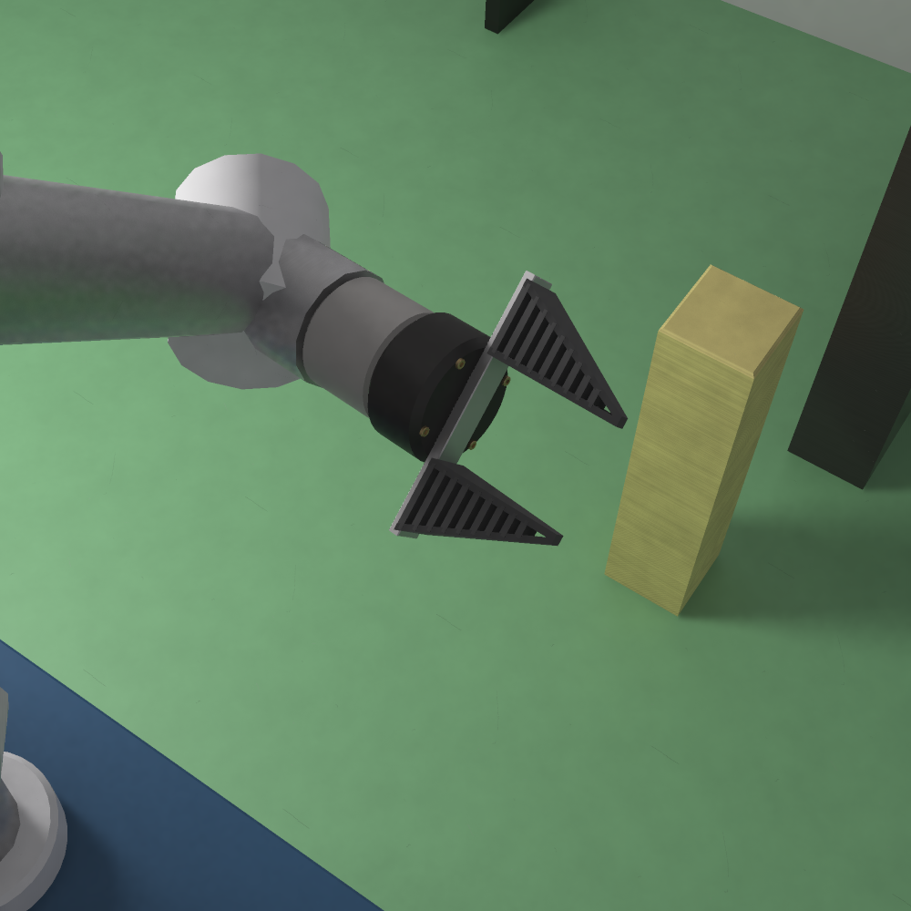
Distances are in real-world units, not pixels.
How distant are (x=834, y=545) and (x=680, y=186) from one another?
733 millimetres

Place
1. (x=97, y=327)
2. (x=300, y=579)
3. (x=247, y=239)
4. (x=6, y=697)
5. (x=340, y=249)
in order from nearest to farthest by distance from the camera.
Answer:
(x=97, y=327)
(x=247, y=239)
(x=6, y=697)
(x=300, y=579)
(x=340, y=249)

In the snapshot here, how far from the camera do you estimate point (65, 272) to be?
1.616ft

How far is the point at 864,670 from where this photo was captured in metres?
1.790

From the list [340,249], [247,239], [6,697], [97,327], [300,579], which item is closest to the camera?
[97,327]

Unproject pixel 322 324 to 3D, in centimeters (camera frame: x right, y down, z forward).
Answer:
(-6.2, -6.1, 63.1)

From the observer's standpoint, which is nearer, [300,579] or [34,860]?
[34,860]

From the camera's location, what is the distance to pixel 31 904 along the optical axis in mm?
832

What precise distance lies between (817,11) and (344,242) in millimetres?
1026

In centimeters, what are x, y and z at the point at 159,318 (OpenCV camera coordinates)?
(-12.4, -5.8, 57.1)

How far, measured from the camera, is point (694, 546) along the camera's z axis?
66.48 inches

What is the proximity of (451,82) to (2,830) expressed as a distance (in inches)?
75.08

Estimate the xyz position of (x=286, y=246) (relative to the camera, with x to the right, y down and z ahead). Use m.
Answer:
(-0.082, -0.101, 0.659)

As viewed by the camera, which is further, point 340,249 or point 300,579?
point 340,249

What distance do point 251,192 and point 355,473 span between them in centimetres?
129.2

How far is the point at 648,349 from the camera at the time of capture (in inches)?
82.89

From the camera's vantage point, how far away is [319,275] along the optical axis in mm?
642

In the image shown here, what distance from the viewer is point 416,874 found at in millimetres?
1618

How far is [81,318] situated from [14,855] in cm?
44.1

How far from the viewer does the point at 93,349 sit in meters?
2.078

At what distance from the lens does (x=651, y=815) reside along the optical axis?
1.667 meters

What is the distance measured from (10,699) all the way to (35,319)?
0.502 m

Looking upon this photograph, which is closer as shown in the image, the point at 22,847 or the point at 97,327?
the point at 97,327
